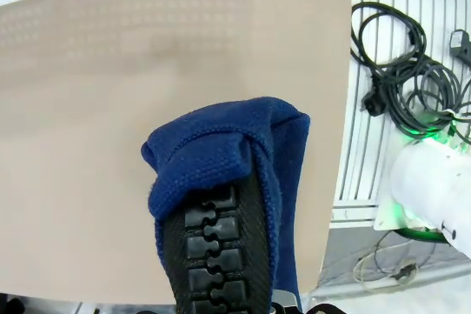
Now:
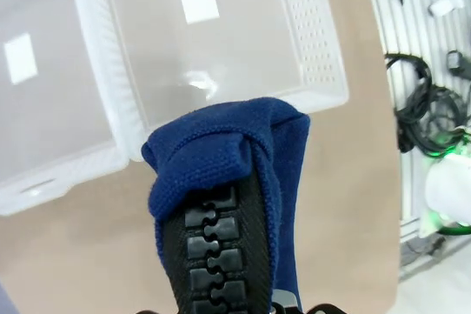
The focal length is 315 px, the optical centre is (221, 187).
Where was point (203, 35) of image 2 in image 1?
out of view
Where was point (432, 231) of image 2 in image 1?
[391, 228]
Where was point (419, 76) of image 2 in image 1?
[411, 42]
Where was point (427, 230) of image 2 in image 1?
[384, 223]
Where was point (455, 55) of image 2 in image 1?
[461, 33]
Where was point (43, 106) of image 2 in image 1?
out of view
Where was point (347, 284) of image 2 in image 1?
hidden
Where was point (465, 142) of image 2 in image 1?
[452, 131]
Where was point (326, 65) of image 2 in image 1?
out of view
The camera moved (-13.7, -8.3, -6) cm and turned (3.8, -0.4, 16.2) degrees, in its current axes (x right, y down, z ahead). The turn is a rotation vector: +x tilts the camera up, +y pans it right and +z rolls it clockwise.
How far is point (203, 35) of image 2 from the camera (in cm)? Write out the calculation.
Match in image 1: out of view, so can't triangulate
Estimated depth ≈ 30.9 cm
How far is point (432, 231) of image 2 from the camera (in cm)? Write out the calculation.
Match in image 1: (391, 228)
Lens distortion: too large to triangulate
Estimated depth ≈ 61.8 cm
